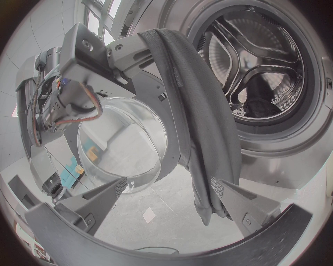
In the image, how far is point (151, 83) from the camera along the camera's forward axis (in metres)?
0.22

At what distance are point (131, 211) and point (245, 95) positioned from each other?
1.08 m

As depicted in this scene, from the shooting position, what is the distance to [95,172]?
25.0cm

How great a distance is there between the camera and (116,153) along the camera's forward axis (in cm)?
27.5

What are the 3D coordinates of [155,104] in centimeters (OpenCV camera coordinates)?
(-3.0, -7.7, 24.2)

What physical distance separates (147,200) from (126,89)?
738 mm

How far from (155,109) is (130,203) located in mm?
819

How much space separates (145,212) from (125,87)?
740 millimetres

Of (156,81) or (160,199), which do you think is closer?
(156,81)

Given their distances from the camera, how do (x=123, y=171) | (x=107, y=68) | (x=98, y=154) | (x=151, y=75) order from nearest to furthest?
(x=107, y=68) < (x=151, y=75) < (x=98, y=154) < (x=123, y=171)

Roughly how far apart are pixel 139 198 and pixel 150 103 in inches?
29.41

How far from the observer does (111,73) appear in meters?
0.07

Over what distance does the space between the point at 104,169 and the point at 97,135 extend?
0.15 m

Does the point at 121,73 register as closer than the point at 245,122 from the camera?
Yes

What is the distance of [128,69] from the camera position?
0.248ft

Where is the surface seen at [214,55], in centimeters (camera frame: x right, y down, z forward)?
(22.5, -36.7, 31.0)

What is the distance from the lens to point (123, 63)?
0.209 feet

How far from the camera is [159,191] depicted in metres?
0.59

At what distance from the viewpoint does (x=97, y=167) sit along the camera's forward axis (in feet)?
0.91

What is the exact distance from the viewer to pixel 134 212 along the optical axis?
0.52 metres

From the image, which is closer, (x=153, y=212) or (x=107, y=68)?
(x=107, y=68)

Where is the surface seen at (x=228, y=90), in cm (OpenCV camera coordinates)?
(33.4, -22.7, 40.4)

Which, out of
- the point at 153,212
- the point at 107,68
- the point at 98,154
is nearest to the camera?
the point at 107,68
